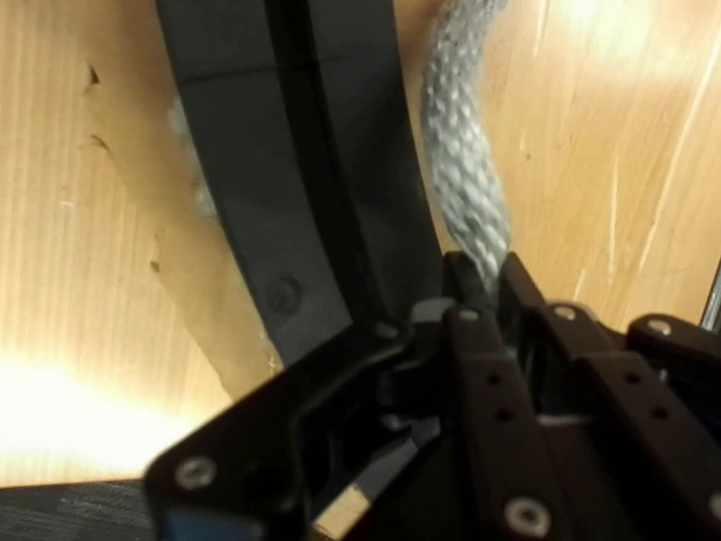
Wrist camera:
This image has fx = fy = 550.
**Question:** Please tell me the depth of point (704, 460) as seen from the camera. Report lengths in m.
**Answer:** 0.076 metres

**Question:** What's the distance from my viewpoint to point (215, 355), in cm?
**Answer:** 23.8 centimetres

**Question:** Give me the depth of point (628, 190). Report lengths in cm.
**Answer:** 30.6 centimetres

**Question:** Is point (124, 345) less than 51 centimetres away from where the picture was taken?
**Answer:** yes

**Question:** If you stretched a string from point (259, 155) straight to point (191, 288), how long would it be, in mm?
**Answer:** 74 millimetres

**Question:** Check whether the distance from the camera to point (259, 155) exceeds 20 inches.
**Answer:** no

